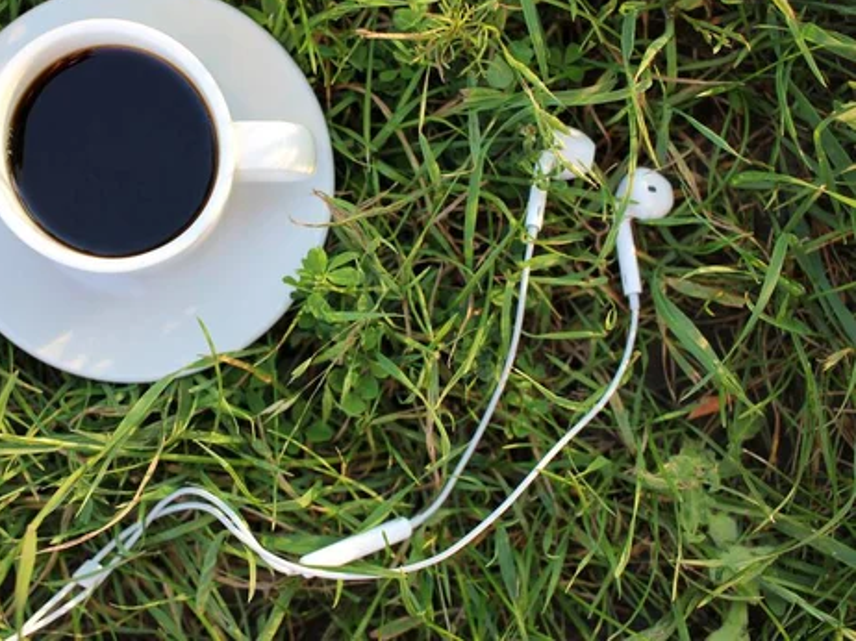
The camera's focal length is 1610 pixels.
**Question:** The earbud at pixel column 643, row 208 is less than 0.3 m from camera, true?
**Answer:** Nope

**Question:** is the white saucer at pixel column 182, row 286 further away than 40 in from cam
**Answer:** Nope

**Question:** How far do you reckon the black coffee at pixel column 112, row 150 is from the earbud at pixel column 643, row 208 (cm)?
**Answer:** approx 17.1 cm

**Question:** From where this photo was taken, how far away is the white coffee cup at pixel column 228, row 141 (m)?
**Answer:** About 0.459 m from the camera.

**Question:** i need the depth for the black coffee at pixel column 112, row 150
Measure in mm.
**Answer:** I'd estimate 482 mm.

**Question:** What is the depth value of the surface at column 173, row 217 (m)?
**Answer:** About 0.480 m.

